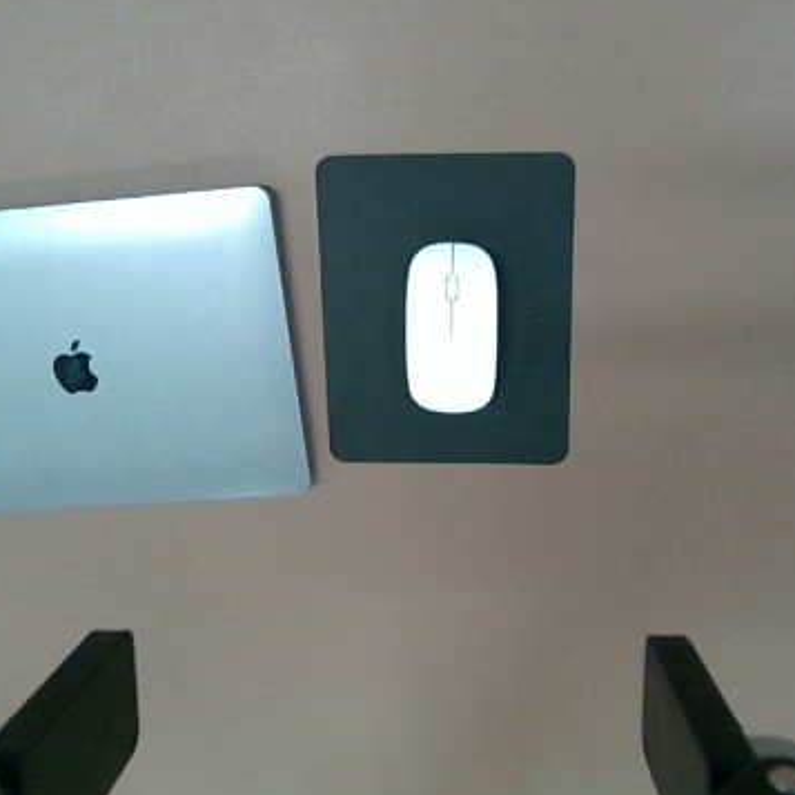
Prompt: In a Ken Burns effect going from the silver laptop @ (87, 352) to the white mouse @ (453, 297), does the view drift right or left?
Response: right

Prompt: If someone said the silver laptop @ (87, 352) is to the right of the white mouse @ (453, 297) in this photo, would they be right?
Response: no

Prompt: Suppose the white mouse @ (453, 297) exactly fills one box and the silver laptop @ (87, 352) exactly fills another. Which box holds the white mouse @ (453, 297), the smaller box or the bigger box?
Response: the smaller box

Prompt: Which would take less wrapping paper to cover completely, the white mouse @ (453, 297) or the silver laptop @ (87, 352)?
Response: the white mouse

